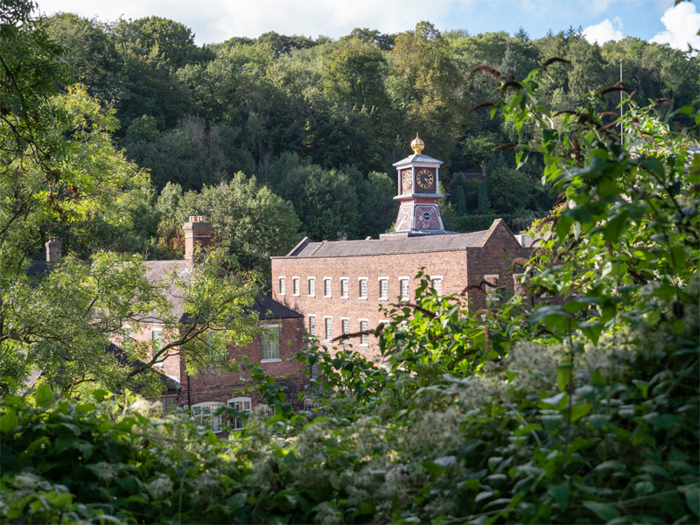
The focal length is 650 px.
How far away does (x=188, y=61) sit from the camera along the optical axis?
7250 cm

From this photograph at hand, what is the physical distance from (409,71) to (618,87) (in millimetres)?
79588

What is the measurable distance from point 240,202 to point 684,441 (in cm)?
4786

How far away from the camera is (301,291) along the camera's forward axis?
43.4 m

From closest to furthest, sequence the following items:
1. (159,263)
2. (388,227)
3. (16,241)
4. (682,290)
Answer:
(682,290) → (16,241) → (159,263) → (388,227)

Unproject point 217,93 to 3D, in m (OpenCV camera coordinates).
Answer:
(-13.71, -17.51, 67.12)

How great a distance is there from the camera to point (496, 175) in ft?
244

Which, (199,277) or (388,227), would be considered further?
(388,227)

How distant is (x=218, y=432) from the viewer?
2559 centimetres

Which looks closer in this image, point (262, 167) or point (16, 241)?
point (16, 241)

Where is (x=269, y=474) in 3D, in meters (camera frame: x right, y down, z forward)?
(-0.34, 0.90, 2.75)

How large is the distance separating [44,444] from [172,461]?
59cm

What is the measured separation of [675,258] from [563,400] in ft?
2.58

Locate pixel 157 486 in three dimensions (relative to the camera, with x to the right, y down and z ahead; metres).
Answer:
(-0.79, 0.91, 2.66)

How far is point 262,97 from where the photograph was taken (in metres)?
68.3

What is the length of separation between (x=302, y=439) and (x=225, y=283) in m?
19.3

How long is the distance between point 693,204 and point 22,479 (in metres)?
3.03

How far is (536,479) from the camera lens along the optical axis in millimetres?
2016

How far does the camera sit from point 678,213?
2684 millimetres

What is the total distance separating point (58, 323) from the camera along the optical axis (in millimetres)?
16109

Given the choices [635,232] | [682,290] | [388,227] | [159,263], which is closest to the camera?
[682,290]

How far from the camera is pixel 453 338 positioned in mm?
4367

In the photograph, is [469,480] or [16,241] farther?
[16,241]
